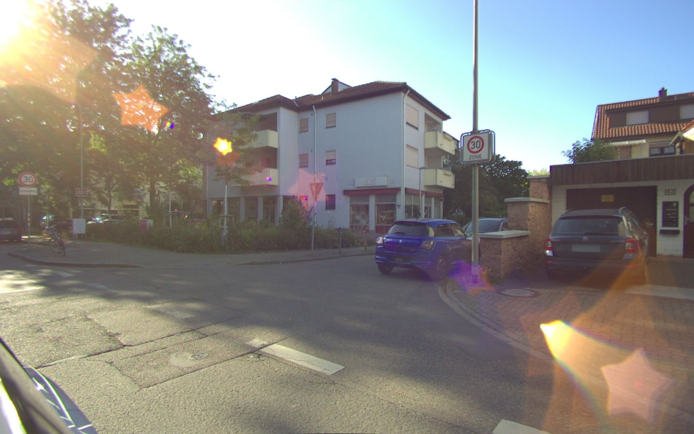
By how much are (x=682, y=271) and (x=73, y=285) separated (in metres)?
12.6

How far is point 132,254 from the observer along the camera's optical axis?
12685mm

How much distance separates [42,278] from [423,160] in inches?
940

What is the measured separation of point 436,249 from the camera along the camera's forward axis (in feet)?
27.9

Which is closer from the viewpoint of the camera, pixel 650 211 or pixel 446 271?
pixel 446 271

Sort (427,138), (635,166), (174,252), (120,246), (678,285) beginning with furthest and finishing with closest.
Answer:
(427,138)
(120,246)
(174,252)
(635,166)
(678,285)

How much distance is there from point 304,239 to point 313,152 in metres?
13.9

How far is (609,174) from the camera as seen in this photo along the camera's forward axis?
10.2m

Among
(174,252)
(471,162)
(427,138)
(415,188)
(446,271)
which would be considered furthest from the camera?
(471,162)

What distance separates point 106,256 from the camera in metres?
12.1

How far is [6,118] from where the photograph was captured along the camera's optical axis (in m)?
22.1

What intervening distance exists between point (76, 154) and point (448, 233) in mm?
22070

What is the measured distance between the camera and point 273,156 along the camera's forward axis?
30.0 meters

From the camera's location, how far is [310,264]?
10694 millimetres

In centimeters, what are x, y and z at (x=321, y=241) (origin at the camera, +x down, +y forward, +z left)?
(112, 1617, 88)

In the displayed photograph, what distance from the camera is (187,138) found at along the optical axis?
3191 centimetres

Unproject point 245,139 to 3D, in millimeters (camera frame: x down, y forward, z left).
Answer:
(-3248, 15838, 4200)

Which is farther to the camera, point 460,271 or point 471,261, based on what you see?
point 471,261

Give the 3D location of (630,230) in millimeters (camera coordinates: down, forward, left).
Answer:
(261, 6524, -5223)

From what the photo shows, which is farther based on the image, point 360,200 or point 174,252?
point 360,200

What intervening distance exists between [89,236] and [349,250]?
54.0ft

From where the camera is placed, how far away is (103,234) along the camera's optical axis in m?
20.4

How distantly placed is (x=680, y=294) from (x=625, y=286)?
748 mm
